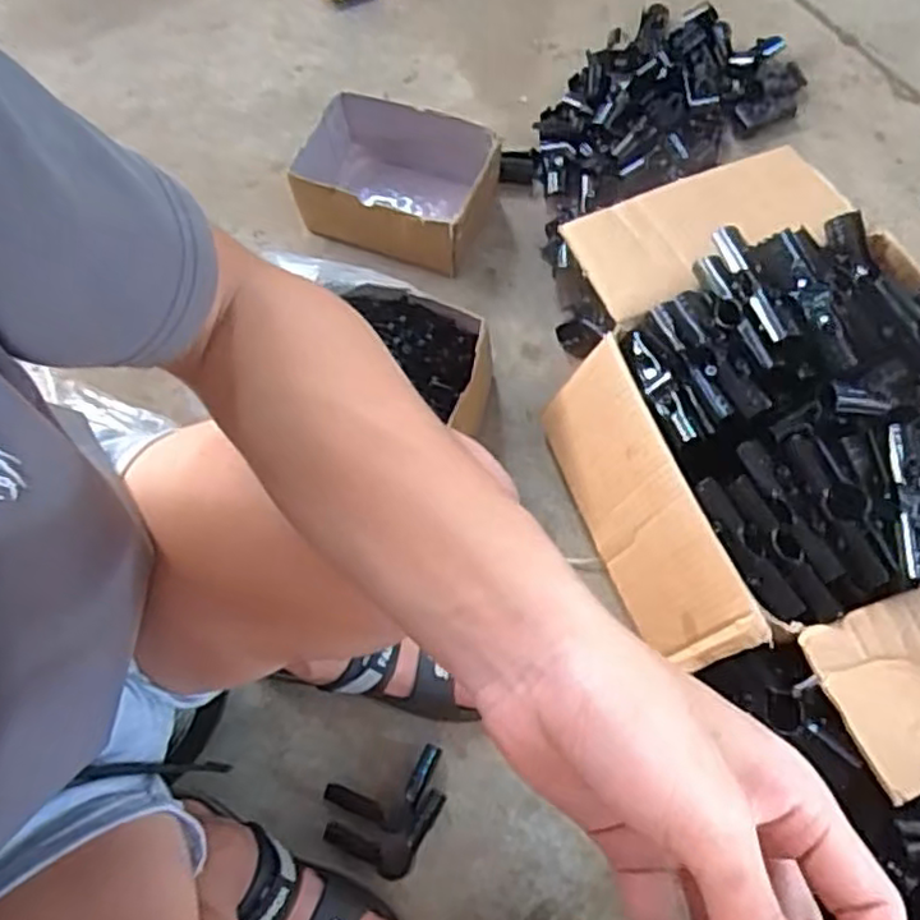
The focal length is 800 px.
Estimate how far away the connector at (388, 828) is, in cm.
71.6
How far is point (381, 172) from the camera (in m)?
0.88
